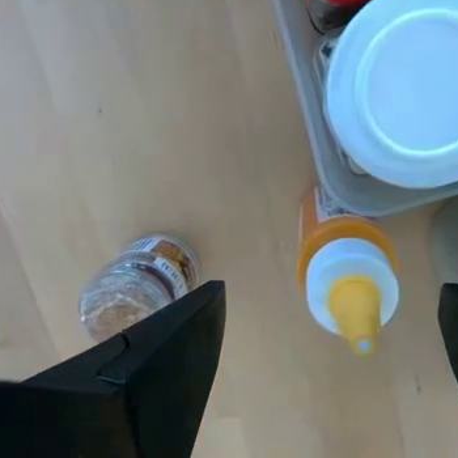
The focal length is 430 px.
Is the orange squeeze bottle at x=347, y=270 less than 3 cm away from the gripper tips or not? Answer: yes
